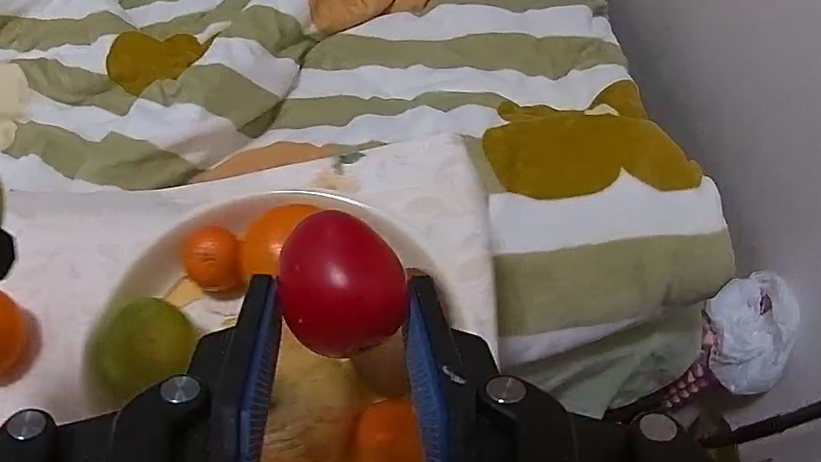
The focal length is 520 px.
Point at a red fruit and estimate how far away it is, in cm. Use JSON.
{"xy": [338, 280], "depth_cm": 10.4}
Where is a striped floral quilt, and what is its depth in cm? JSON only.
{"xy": [185, 38], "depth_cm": 77.1}
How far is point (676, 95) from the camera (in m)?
0.754
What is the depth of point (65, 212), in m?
0.344
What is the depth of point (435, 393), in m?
0.081
